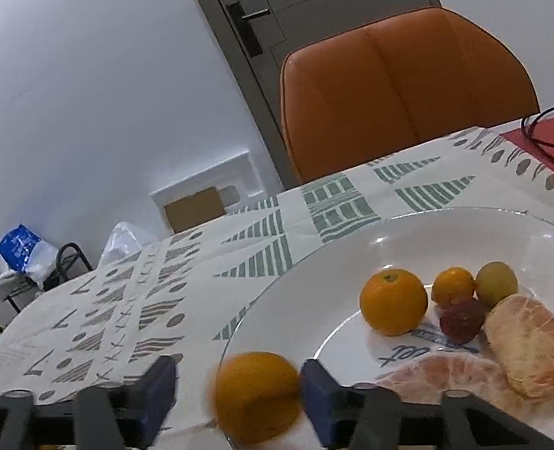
**So is point (541, 156) further from the camera than 73 centimetres, would you say? Answer yes or no.**
No

**what depth is point (503, 15) at
Answer in centimetres. No need to be exact. Say it as you would aloud.**
One hundred seven centimetres

**How far from point (503, 15) is point (54, 366)? Answer in centimetres. No need to be exact. Say it as you would aloud.**
One hundred forty centimetres

**Which is closer to the camera if you compare point (54, 366) and point (0, 149)?**
Point (54, 366)

